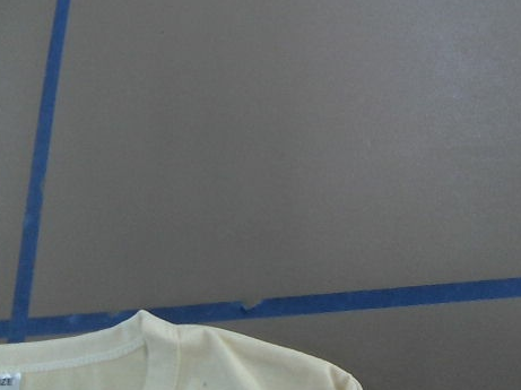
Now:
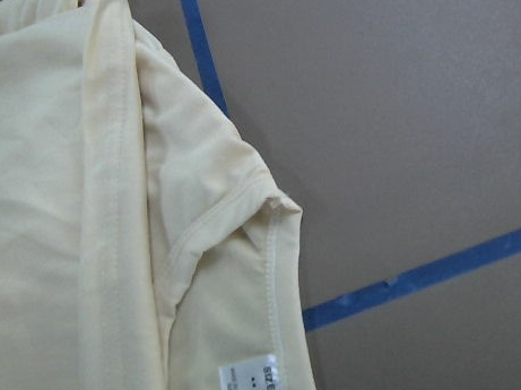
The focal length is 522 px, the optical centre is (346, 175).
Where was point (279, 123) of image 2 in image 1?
[86, 152]
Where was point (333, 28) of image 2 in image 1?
[162, 82]
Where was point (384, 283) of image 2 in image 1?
[107, 314]
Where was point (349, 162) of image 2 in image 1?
[125, 204]
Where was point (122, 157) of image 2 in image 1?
out of view
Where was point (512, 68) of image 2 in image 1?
[281, 164]
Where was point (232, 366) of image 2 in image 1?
out of view
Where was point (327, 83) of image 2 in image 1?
[136, 129]
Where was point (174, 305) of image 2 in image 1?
out of view
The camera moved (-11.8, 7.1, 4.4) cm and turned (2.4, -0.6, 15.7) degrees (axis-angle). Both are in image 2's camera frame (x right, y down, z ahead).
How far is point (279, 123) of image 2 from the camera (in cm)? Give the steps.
In image 1: (86, 152)
Lens distortion: small
Without the rotation = (86, 152) rotated by (-2.4, 0.6, -15.7) degrees = (99, 244)
Parallax in x = 99 - 279 = -180 px
Pixels from centre = 99 - 346 = -247 px
Depth = (focal length · move right - pixels from centre · move ahead) / parallax = (522 · (-11.8) - (-247) · 4.4) / (-180) = (-6159.6 - (-1086.8)) / (-180) = -5072.8 / (-180) = 28.2 cm
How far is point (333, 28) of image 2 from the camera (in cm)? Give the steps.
In image 1: (162, 82)
Lens distortion: small
Without the rotation = (162, 82) rotated by (-2.4, 0.6, -15.7) degrees = (154, 156)
Parallax in x = 154 - 333 = -179 px
Pixels from centre = 154 - 346 = -192 px
Depth = (focal length · move right - pixels from centre · move ahead) / parallax = (522 · (-11.8) - (-192) · 4.4) / (-179) = (-6159.6 - (-844.8)) / (-179) = -5314.8 / (-179) = 29.7 cm
